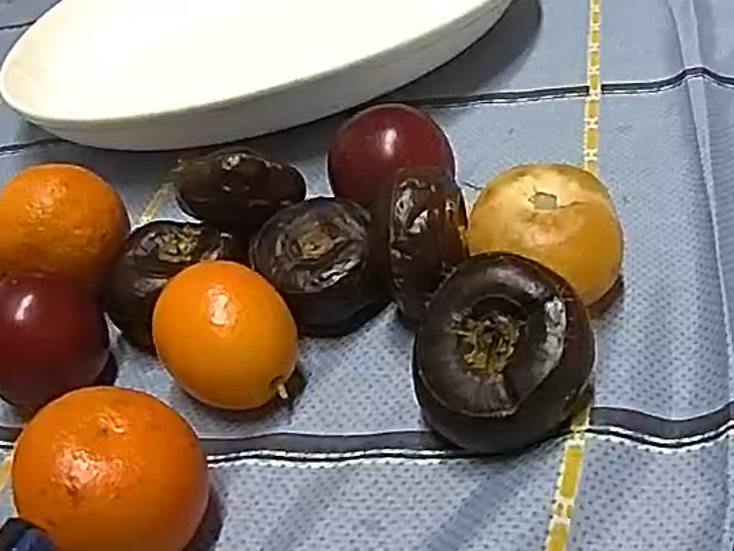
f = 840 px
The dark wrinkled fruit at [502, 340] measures 0.042 meters across.
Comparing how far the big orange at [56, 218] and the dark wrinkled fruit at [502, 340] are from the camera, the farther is the big orange.
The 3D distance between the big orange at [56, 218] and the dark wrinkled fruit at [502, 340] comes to 0.141 meters.
